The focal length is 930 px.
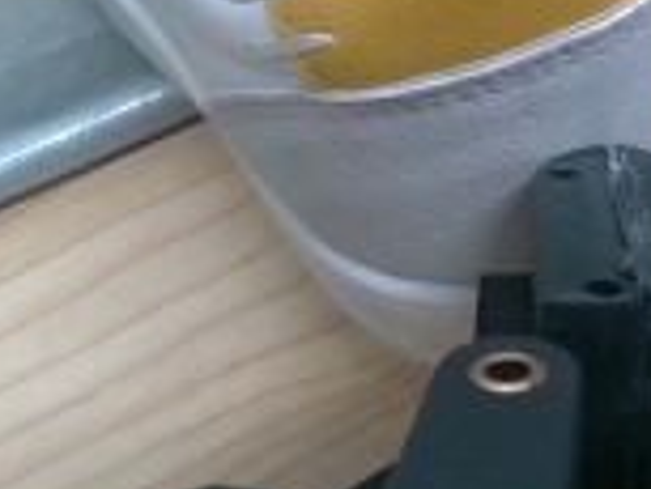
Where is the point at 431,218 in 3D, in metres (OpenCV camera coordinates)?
(0.012, -0.003, 0.099)

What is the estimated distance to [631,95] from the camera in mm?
91

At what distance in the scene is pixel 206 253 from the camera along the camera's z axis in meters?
0.165

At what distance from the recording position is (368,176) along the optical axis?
100 millimetres

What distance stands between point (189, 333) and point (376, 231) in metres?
0.062

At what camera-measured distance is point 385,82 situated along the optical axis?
99 mm

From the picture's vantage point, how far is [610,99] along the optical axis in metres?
0.090

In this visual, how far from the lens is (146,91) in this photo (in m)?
0.177

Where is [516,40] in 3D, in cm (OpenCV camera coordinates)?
(1.8, -1.9, 8.3)

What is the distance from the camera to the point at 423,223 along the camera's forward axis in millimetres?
100

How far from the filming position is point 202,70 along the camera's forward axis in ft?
0.406

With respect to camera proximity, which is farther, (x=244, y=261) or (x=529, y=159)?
(x=244, y=261)

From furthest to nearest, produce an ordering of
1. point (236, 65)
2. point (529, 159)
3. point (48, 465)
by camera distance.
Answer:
point (48, 465) > point (236, 65) > point (529, 159)

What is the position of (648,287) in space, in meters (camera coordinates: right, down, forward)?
(0.027, 0.004, 0.075)

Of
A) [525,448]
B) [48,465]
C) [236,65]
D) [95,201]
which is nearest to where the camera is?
[525,448]

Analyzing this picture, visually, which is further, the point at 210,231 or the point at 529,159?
the point at 210,231

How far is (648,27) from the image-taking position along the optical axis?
86 mm

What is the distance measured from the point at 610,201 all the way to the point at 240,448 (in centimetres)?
8.0

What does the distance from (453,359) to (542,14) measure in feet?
0.108

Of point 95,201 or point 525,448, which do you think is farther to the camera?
point 95,201

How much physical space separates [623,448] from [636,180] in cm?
2.8

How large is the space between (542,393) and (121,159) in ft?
0.409
